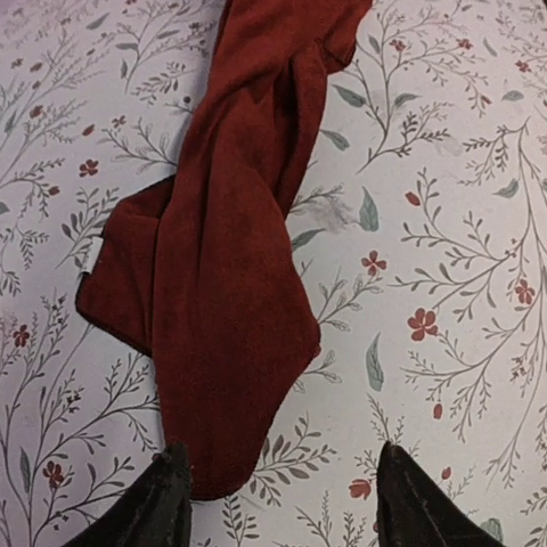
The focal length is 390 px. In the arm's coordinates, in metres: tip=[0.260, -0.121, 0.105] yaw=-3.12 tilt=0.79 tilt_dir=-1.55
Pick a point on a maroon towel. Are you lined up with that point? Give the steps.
Maroon towel: pixel (193, 282)
Spot straight below the gripper: (283, 433)
Error right in the image ≈ -0.047 m
Error up in the image ≈ 0.078 m
Image right, in the arm's axes = (cos(yaw), sin(yaw)) = (cos(-3.12), sin(-3.12)) = (-1.000, -0.022)
Image up, in the arm's axes = (-sin(yaw), cos(yaw)) = (0.022, -1.000)
Move = error right × image right + error up × image up = -0.047 × (-1.000, -0.022) + 0.078 × (0.022, -1.000) = (0.049, -0.077) m
New position = tip + move = (0.260, -0.121) + (0.049, -0.077) = (0.309, -0.198) m
Length of the move = √(0.049² + (-0.077)²) = 0.091 m
Lined up (within 0.02 m)? 0.091 ≥ 0.02, so no
